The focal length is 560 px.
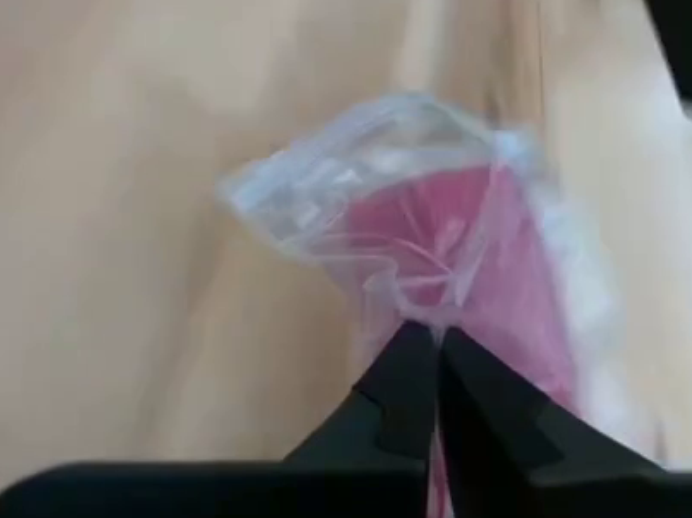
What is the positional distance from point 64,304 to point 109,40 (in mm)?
83

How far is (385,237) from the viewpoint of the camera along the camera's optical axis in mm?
157

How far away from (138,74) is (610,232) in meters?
0.191

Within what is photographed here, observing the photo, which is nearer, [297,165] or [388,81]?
[297,165]

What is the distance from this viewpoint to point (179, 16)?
0.599 feet

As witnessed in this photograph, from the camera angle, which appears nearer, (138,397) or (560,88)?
(138,397)

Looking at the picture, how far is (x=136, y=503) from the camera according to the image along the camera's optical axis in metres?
0.036

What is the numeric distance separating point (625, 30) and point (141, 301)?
31.8 cm

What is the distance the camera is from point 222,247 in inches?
6.10

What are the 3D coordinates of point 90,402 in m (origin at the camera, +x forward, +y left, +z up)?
(0.127, 0.056, -0.032)

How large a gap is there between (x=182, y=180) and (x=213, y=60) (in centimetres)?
4.7

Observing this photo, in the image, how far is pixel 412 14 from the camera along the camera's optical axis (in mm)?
236

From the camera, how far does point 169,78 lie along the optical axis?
0.171m

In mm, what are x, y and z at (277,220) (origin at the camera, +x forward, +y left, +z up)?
(164, 20, 11)

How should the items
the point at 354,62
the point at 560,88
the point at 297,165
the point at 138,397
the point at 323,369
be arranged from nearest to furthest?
1. the point at 138,397
2. the point at 323,369
3. the point at 297,165
4. the point at 354,62
5. the point at 560,88

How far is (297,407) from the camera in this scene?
5.71 inches

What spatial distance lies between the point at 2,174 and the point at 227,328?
0.215 feet

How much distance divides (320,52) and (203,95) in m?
0.052

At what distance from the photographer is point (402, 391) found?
75 mm

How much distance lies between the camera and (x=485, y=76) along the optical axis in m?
0.239

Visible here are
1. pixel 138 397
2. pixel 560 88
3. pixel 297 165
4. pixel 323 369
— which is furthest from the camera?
pixel 560 88

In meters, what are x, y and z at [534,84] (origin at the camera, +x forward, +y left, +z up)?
(0.253, -0.088, 0.081)

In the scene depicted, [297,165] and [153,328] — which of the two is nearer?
[153,328]
